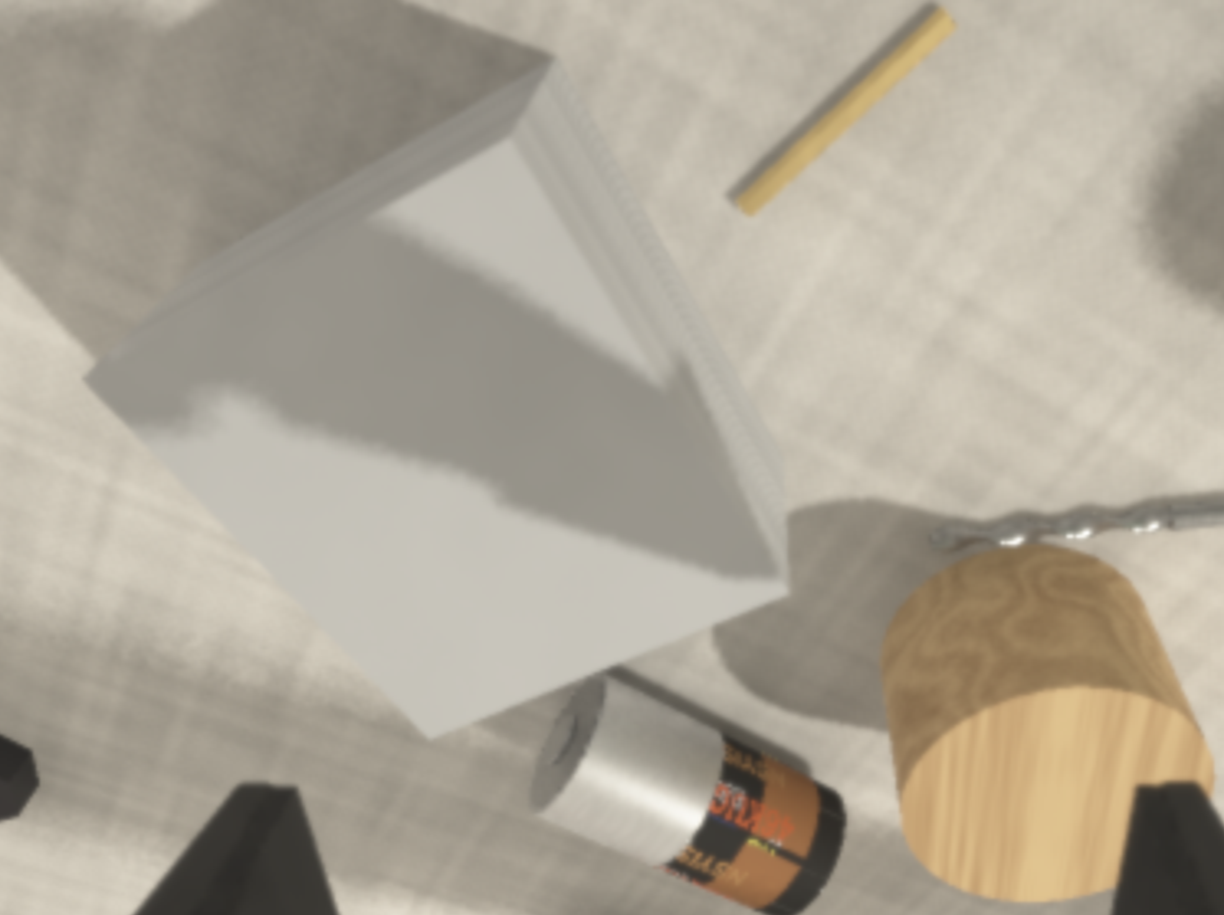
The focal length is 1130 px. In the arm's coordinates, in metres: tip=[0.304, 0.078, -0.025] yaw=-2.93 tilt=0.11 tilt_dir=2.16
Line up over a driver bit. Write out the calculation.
Driver bit: pixel (848, 113)
Going straight down, the gripper lands at: (724, 603)
Offset right in the picture ≈ 0.017 m
Offset up in the picture ≈ 0.051 m
Picture right, in the arm's axes = (cos(yaw), sin(yaw)) = (cos(-2.93), sin(-2.93)) = (-0.978, -0.210)
Picture up, in the arm's axes = (-sin(yaw), cos(yaw)) = (0.210, -0.978)
Move = offset right × picture right + offset up × picture up = 0.017 × (-0.978, -0.210) + 0.051 × (0.210, -0.978) = (-0.006, -0.053) m
Target = tip + move = (0.304, 0.078) + (-0.006, -0.053) = (0.298, 0.025) m
Length of the move = √((-0.006)² + (-0.053)²) = 0.053 m
Lined up to begin with (within 0.02 m)? 0.053 ≥ 0.02, so no
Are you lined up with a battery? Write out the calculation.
Battery: pixel (687, 798)
Going straight down, the gripper lands at: (724, 603)
Offset right in the picture ≈ -0.010 m
Offset up in the picture ≈ -0.049 m
Picture right, in the arm's axes = (cos(yaw), sin(yaw)) = (cos(-2.93), sin(-2.93)) = (-0.978, -0.210)
Picture up, in the arm's axes = (-sin(yaw), cos(yaw)) = (0.210, -0.978)
Move = offset right × picture right + offset up × picture up = -0.010 × (-0.978, -0.210) + (-0.049) × (0.210, -0.978) = (-0.001, 0.050) m
Target = tip + move = (0.304, 0.078) + (-0.001, 0.050) = (0.303, 0.128) m
Length of the move = √((-0.001)² + 0.050²) = 0.050 m
Lined up (within 0.02 m)? 0.050 ≥ 0.02, so no
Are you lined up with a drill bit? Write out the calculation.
Drill bit: pixel (1166, 519)
Going straight down, the gripper lands at: (724, 603)
Offset right in the picture ≈ 0.067 m
Offset up in the picture ≈ -0.011 m (measured in the arm's xy plane; from this camera angle, the point appears above the landing spot)
Picture right, in the arm's axes = (cos(yaw), sin(yaw)) = (cos(-2.93), sin(-2.93)) = (-0.978, -0.210)
Picture up, in the arm's axes = (-sin(yaw), cos(yaw)) = (0.210, -0.978)
Move = offset right × picture right + offset up × picture up = 0.067 × (-0.978, -0.210) + (-0.011) × (0.210, -0.978) = (-0.068, -0.003) m
Target = tip + move = (0.304, 0.078) + (-0.068, -0.003) = (0.236, 0.075) m
Length of the move = √((-0.068)² + (-0.003)²) = 0.068 m
Lined up (within 0.02 m)? 0.068 ≥ 0.02, so no
